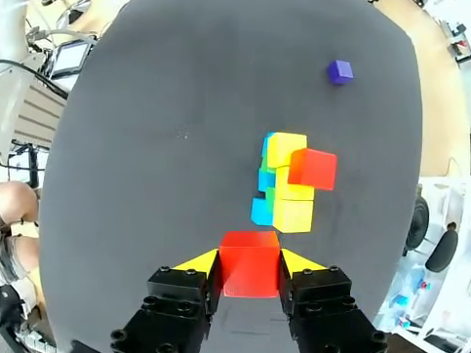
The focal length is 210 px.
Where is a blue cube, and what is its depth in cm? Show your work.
Location: (260, 214)
Endpoints: (261, 199), (261, 224)
Span in the image = 224 - 199 = 25 px
True span ≈ 3.1 cm
Depth = focal length × true span / span in the image = 210 × 3.1 / 25 = 26.0 cm
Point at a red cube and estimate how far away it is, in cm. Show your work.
Location: (312, 167)
Endpoints: (309, 185), (316, 150)
Span in the image = √((316 - 309)² + (185 - 150)²) = 36 px
True span ≈ 2.8 cm
Depth = focal length × true span / span in the image = 210 × 2.8 / 36 = 16.3 cm
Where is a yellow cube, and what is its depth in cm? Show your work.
Location: (282, 142)
Endpoints: (287, 133), (287, 165)
Span in the image = 165 - 133 = 32 px
True span ≈ 2.9 cm
Depth = focal length × true span / span in the image = 210 × 2.9 / 32 = 19.0 cm
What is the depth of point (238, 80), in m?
0.263
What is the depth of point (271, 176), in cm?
22.5
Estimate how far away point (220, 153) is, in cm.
25.6
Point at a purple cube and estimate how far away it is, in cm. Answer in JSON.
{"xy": [340, 71], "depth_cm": 27.4}
